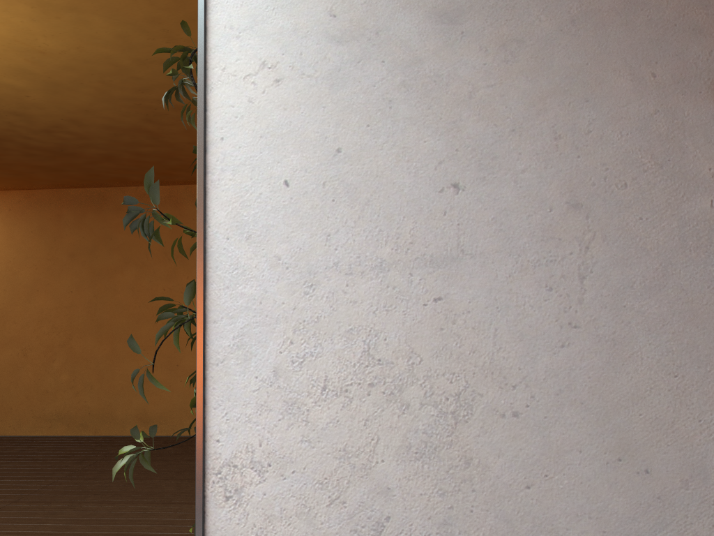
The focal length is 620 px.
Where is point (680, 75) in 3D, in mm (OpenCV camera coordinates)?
(800, -475, 1528)

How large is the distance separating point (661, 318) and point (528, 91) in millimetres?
643

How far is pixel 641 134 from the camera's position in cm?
153

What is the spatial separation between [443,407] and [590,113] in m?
0.82

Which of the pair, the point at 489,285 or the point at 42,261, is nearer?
the point at 489,285

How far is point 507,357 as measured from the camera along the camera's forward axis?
4.96ft

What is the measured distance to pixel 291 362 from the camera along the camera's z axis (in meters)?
1.55

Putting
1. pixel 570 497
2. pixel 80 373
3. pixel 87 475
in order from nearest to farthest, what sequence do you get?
pixel 570 497 → pixel 87 475 → pixel 80 373

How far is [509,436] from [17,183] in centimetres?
744

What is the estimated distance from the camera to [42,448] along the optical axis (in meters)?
6.66

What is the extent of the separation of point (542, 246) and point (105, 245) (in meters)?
6.99

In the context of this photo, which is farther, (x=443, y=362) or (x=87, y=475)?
(x=87, y=475)

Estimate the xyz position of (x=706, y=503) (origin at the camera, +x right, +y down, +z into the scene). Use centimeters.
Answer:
(82, 55, 145)

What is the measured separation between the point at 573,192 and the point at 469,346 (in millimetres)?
459

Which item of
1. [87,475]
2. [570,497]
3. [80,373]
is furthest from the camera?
[80,373]

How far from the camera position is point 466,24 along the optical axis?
1.58 metres

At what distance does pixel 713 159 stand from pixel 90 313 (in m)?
7.31

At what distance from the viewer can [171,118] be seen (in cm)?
498

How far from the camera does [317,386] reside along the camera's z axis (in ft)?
5.06

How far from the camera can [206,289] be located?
1.58m

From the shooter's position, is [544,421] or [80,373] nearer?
[544,421]

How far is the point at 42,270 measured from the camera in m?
7.60

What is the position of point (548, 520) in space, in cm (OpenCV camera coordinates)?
(46, 60, 148)
